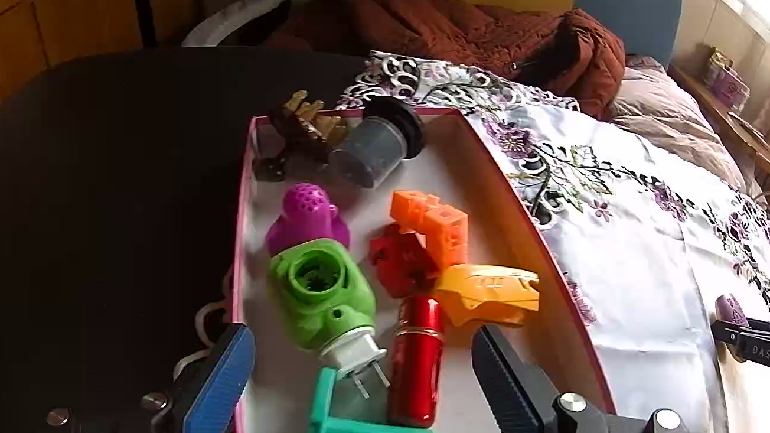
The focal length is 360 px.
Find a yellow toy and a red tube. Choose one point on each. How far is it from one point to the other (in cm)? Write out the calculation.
Yellow toy: pixel (470, 292), depth ~ 19.3 cm
Red tube: pixel (417, 342), depth ~ 17.5 cm
Difference in the image plane ~ 3.9 cm
Depth difference = 19.3 - 17.5 = 1.8 cm
Distance = sqrt(difference in the image plane**2 + depth difference**2) = sqrt(3.9**2 + 1.8**2) = 4.3 cm
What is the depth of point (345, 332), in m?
0.168
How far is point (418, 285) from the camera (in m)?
0.210
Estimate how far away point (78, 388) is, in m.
0.158
